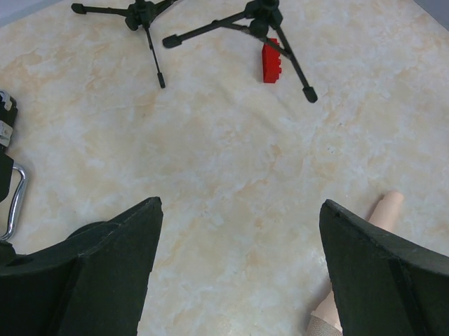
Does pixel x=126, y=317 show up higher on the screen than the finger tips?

No.

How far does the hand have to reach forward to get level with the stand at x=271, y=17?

About 10.3 inches.

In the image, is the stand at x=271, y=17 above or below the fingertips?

Above.

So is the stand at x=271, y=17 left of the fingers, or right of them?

Right.

